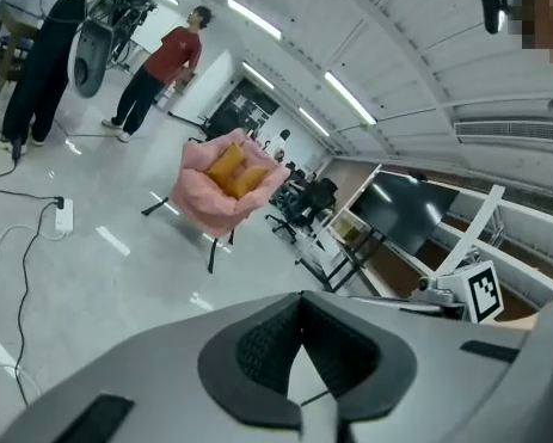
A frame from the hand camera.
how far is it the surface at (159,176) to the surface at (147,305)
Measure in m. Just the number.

1.37

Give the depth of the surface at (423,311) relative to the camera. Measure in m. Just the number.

0.13

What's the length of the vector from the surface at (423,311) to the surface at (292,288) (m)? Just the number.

1.70

